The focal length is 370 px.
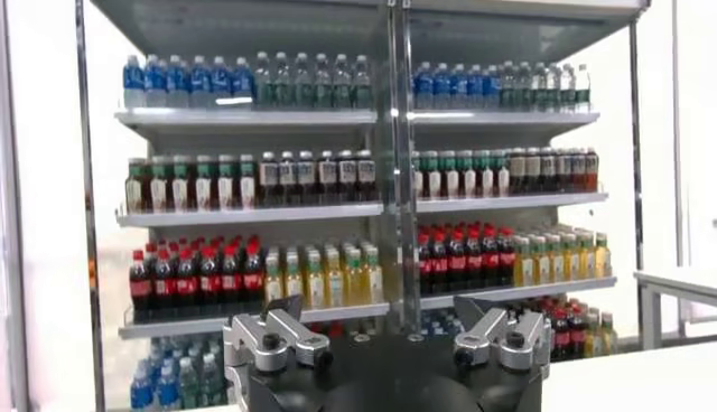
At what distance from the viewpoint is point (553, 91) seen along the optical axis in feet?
5.076

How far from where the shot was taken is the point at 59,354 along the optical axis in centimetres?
164.6

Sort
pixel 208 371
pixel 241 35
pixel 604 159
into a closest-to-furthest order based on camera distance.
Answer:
pixel 208 371, pixel 241 35, pixel 604 159

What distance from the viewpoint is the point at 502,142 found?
5.995ft

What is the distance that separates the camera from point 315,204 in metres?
1.339

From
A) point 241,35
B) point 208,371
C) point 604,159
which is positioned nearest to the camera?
point 208,371

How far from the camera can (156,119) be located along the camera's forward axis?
49.04 inches

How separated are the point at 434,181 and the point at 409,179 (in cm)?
20.1

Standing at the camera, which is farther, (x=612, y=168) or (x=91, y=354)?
(x=612, y=168)

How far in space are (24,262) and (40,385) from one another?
557 millimetres

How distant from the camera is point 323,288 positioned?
51.43 inches

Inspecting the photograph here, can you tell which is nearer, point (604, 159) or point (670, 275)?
point (670, 275)

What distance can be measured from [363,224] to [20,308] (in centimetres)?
154.5

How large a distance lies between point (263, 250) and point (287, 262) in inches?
9.58

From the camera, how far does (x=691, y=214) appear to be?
240.9 centimetres

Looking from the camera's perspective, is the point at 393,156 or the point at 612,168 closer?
the point at 393,156

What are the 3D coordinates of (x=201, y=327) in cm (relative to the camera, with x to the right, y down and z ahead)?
(-51.3, 37.5, 119.8)

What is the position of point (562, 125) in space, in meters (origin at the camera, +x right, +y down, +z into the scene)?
(0.903, -0.380, 1.623)

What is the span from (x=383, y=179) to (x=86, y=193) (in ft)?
3.022

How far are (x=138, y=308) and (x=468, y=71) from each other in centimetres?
150.1

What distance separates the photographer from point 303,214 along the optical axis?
127.3cm

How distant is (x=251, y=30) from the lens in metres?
1.413

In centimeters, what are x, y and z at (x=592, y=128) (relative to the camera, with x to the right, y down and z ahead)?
(132.6, -47.6, 208.3)
